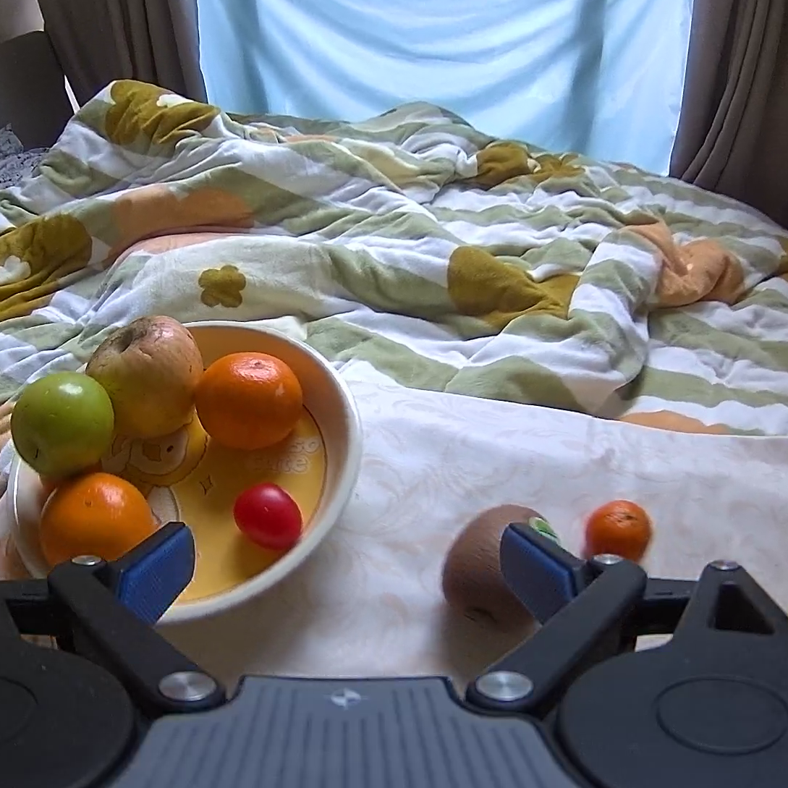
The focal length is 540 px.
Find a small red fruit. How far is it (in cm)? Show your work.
Pixel: (268, 515)
Opposite edges: (247, 539), (290, 496)
Span in pixels = √((290 - 247)² + (539 - 496)²) = 61 px
Actual span ≈ 2.9 cm
Depth = focal length · actual span / span in pixels = 540 · 2.9 / 61 = 25.7 cm
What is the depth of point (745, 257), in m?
0.688
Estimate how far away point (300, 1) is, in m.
1.120
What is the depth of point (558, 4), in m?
0.960
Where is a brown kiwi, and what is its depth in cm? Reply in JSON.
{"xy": [480, 566], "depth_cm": 21.2}
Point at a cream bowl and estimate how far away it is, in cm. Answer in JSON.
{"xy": [346, 436], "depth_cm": 26.6}
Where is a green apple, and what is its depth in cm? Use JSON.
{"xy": [64, 415], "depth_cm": 22.5}
